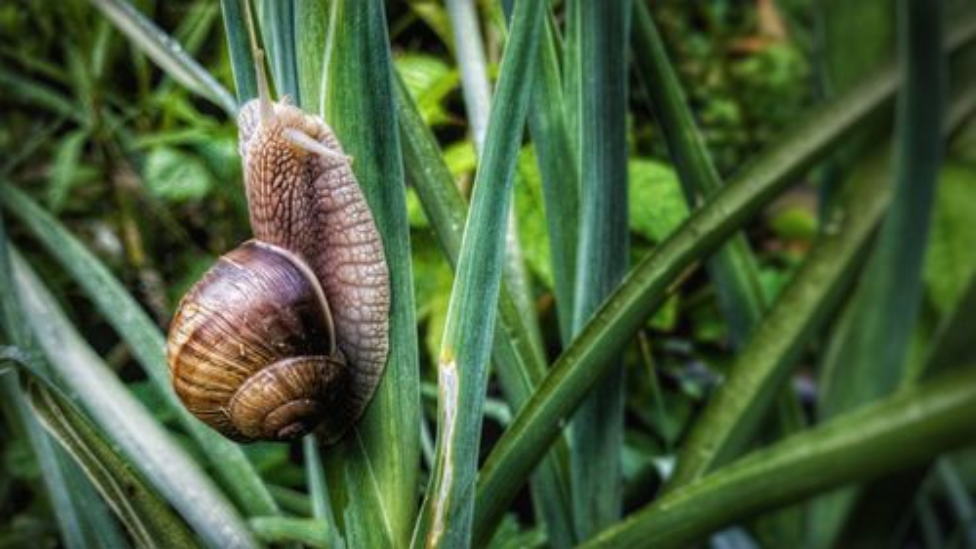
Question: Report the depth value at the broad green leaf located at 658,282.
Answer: 10.3 inches

